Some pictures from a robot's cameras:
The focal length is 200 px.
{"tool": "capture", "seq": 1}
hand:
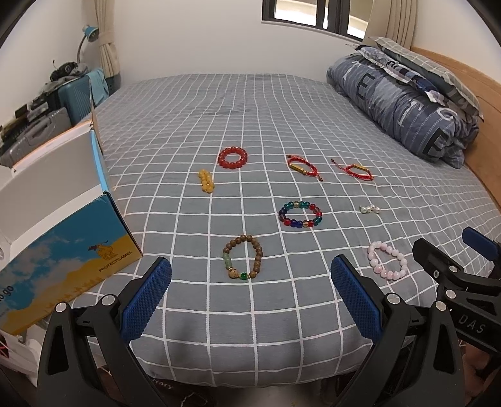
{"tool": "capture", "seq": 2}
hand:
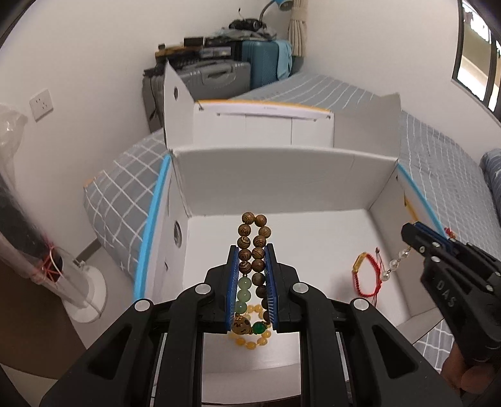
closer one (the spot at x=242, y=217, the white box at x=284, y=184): the spot at x=242, y=217
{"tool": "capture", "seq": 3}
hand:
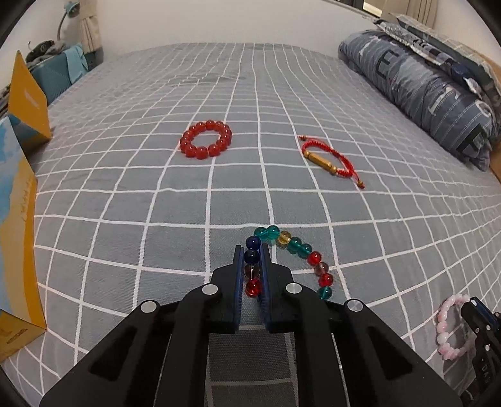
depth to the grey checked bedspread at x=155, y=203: 6.2 inches
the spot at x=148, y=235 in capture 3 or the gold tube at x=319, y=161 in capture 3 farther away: the gold tube at x=319, y=161 in capture 3
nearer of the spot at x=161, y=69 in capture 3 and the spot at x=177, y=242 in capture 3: the spot at x=177, y=242 in capture 3
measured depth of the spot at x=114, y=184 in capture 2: 13.0 inches
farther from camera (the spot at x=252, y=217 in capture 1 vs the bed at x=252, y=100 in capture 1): the bed at x=252, y=100 in capture 1
